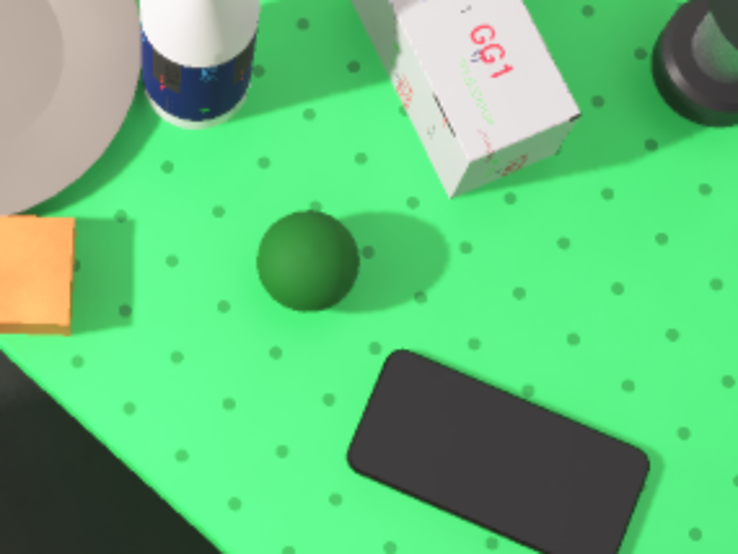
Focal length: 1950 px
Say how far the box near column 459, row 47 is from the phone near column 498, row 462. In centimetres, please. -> Around 22.2 cm
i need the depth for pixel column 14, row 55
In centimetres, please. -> Around 109.0 cm
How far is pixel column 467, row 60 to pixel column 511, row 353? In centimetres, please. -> Around 16.3 cm
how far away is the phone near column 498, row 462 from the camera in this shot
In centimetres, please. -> Around 106.1 cm
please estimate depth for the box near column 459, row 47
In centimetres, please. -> Around 104.5 cm
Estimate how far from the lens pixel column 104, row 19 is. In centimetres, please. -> Around 109.1 cm
